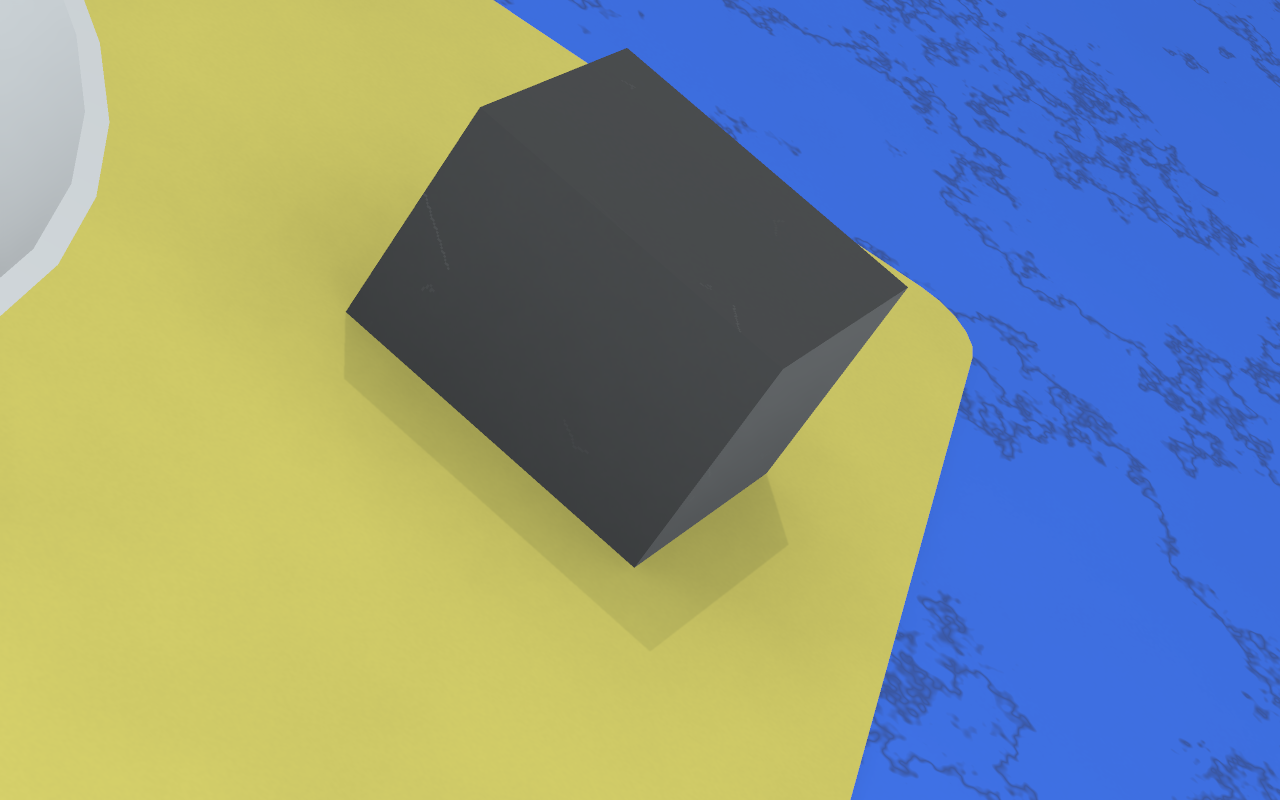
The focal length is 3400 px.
How far is the block seen at column 623, row 299 from where the picture was taken?
46.3 cm.

From this vantage point, how far off is the spot at pixel column 534, row 380?
47.3 cm.

So how far is the spot at pixel column 676, row 470 from the block seen at column 623, row 299?
2.5 cm.

Depth of the spot at pixel column 676, row 470 from the viewer?
46.7 cm.

Is distance camera to the spot at pixel column 403, row 233 smaller than 80 cm? (yes/no)
Yes.

What depth does the camera see the spot at pixel column 925, row 756 at?
48.0 cm.

